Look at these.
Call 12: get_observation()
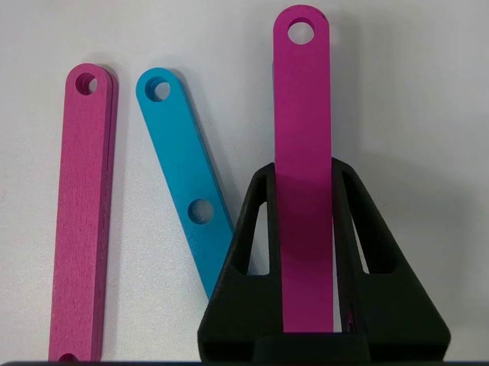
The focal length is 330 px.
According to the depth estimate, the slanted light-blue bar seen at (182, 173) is 13.2 cm from the camera.
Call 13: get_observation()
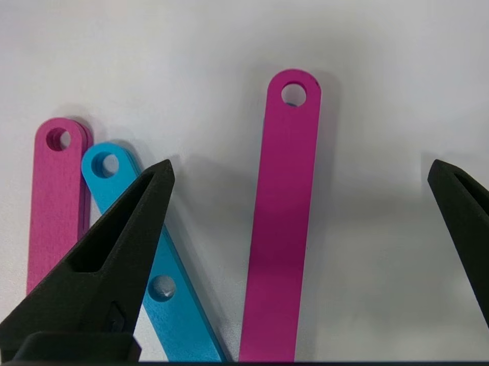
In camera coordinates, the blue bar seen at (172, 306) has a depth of 12.4 cm.
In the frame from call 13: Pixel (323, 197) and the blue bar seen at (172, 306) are 7.1 cm apart.
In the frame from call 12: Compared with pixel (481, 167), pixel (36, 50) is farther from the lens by 3.1 cm.
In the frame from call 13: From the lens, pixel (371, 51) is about 13.2 cm away.
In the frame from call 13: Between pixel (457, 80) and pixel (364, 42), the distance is 4.2 cm.
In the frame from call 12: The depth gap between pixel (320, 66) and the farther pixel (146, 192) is 3.0 cm.
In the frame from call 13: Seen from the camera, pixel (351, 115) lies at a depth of 13.1 cm.
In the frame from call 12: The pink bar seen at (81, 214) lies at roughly 13.7 cm from the camera.
